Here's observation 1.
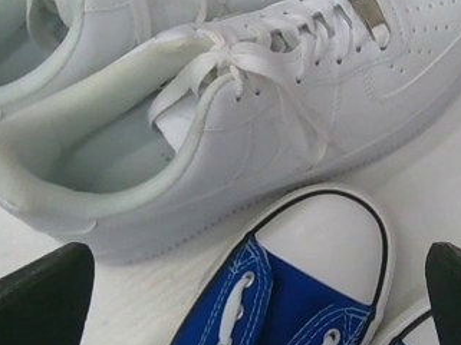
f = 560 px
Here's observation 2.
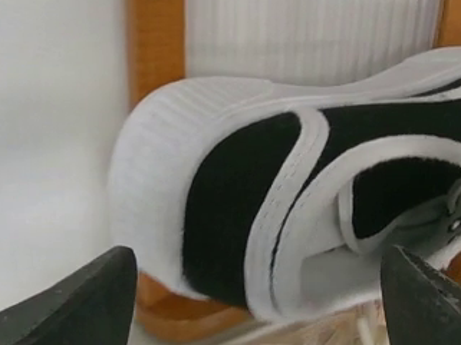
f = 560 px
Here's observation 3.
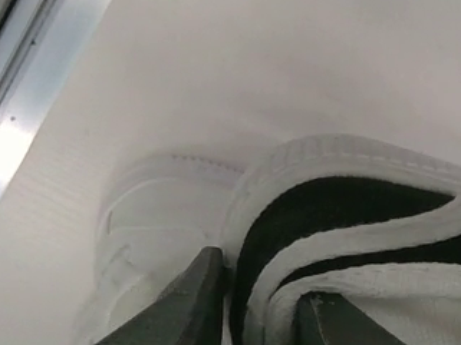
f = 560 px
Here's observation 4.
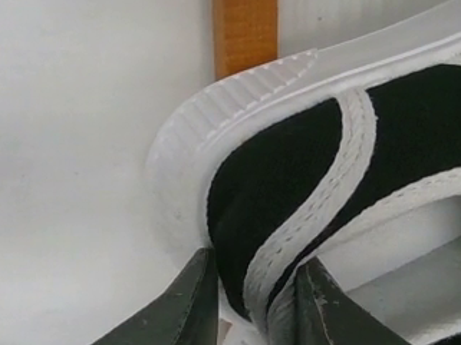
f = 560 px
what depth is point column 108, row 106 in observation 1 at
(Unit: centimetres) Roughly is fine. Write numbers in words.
twenty-seven centimetres

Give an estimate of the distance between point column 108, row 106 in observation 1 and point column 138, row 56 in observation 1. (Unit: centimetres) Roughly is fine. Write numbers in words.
three centimetres

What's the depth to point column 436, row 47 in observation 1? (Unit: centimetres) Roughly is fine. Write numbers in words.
twenty-nine centimetres

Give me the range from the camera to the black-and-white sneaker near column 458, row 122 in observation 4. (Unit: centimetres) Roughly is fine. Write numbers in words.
fifteen centimetres

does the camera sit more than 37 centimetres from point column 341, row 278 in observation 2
no

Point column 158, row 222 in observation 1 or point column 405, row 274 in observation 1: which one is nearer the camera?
point column 158, row 222 in observation 1

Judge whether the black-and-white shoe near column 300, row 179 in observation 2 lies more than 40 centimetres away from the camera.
no

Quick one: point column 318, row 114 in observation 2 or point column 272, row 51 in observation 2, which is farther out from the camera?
point column 272, row 51 in observation 2

